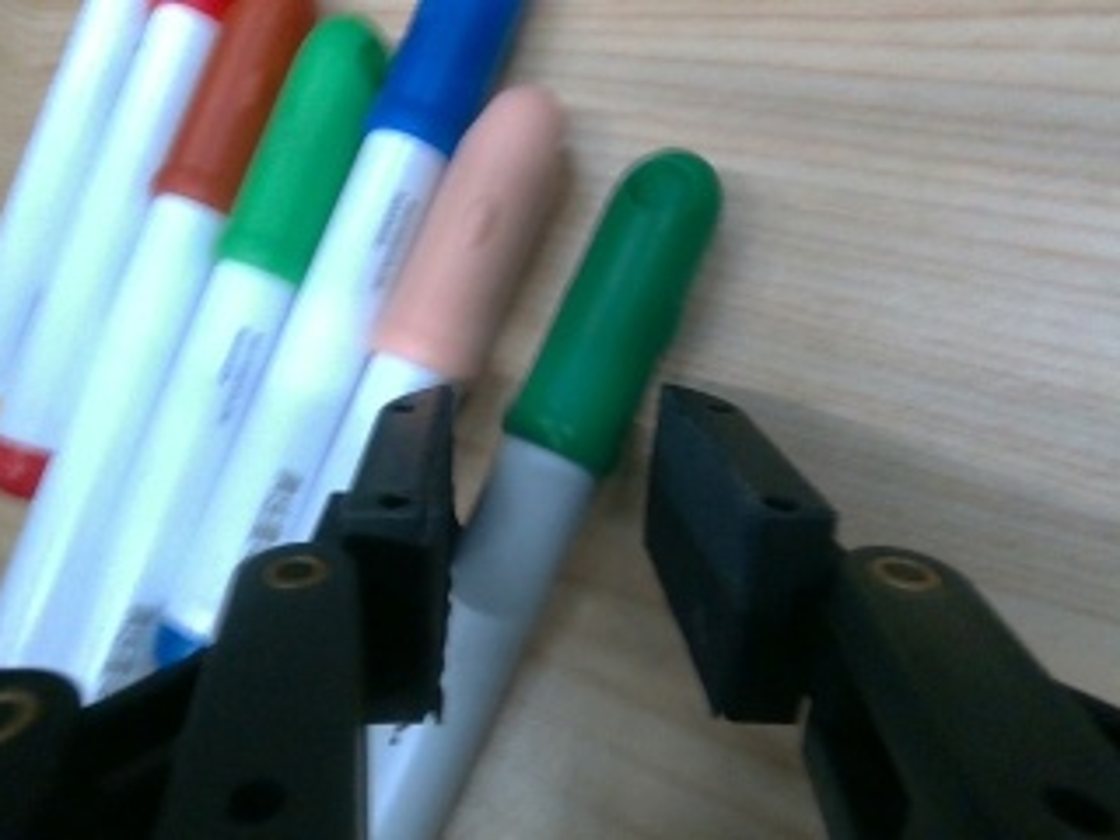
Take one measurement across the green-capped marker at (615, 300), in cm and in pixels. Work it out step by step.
Physical size ~ 1.5 cm
Edges: (575, 281), (673, 328)
Apparent size = sqrt((673 - 575)**2 + (328 - 281)**2) = 109 px
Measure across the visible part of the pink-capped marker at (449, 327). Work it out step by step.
Physical size ~ 1.6 cm
Edges: (389, 302), (489, 345)
Apparent size = sqrt((489 - 389)**2 + (345 - 302)**2) = 109 px
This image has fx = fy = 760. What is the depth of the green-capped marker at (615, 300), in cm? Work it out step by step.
Depth = focal length * physical size / apparent size = 760 * 1.5 / 109 = 10.5 cm
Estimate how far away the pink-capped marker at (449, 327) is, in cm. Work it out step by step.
Depth = focal length * physical size / apparent size = 760 * 1.6 / 109 = 11.2 cm
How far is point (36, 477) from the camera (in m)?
0.127
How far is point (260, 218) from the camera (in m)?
0.121
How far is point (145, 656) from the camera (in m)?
0.116
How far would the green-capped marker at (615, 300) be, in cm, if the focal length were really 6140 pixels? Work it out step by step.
Depth = focal length * physical size / apparent size = 6140 * 1.5 / 109 = 84.5 cm
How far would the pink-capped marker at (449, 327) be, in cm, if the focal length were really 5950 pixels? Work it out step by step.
Depth = focal length * physical size / apparent size = 5950 * 1.6 / 109 = 87.3 cm
